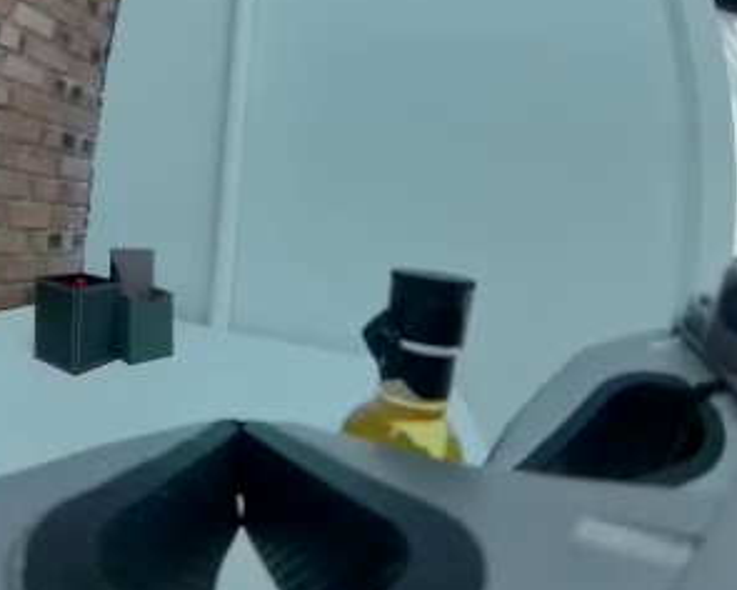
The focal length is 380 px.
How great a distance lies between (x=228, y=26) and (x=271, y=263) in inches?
20.17

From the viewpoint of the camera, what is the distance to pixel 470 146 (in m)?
0.657

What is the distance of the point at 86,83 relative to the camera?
0.595m

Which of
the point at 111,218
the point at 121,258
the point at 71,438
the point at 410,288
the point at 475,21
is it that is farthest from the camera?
the point at 111,218

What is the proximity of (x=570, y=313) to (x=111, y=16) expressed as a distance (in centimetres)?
117.9

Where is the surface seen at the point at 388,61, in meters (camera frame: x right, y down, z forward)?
(0.061, -0.422, 0.638)

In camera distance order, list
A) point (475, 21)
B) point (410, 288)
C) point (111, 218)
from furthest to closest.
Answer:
point (111, 218) → point (475, 21) → point (410, 288)

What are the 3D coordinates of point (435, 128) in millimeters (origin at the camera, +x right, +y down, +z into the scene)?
(131, -285, 654)

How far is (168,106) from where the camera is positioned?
651 mm

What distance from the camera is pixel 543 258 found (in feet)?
2.221

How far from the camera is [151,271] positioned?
0.504 m

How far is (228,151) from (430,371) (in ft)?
2.117

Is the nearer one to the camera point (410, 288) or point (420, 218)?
point (410, 288)

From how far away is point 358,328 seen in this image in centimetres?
70.8

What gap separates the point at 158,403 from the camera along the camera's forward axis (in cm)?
37.9

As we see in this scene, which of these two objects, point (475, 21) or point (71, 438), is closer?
point (71, 438)

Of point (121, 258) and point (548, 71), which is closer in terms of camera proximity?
point (121, 258)

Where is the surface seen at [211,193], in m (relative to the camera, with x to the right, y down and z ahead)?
(-0.300, -0.198, 0.674)

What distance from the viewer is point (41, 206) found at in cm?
55.7

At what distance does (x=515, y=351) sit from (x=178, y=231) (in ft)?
2.225

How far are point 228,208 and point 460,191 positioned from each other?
42.3 cm

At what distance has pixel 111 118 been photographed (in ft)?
2.163

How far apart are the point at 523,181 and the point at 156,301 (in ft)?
2.065
